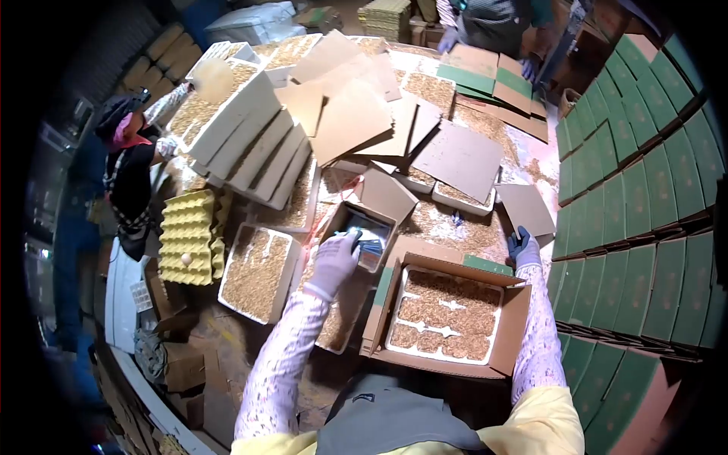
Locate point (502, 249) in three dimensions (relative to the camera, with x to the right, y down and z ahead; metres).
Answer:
(0.393, 0.059, 0.679)

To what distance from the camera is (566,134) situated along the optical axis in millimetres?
699

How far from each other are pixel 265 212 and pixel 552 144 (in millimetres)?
1168

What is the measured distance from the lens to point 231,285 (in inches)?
20.78

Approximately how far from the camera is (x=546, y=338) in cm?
30.8

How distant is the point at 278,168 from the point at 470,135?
58.7 centimetres

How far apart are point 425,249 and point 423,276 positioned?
0.126 metres

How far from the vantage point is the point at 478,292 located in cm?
47.1

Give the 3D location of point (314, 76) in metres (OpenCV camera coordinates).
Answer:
(-0.224, -0.519, 0.630)

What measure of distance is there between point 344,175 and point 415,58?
0.704 meters

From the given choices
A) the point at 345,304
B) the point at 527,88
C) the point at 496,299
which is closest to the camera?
the point at 496,299

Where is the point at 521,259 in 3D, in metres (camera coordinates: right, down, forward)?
(0.346, 0.069, 0.497)

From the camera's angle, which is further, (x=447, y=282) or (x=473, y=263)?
(x=473, y=263)

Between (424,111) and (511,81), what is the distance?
0.517m

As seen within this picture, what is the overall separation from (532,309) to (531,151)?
68.3cm

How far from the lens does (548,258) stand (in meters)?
0.672

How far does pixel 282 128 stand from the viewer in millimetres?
528

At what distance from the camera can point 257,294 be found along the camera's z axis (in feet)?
1.705

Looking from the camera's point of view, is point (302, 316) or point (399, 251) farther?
point (399, 251)

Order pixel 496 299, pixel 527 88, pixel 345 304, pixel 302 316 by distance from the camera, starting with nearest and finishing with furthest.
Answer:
pixel 302 316, pixel 496 299, pixel 345 304, pixel 527 88

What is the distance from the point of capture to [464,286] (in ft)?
1.545

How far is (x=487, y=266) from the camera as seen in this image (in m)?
0.571

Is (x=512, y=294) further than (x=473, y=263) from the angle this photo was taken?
No
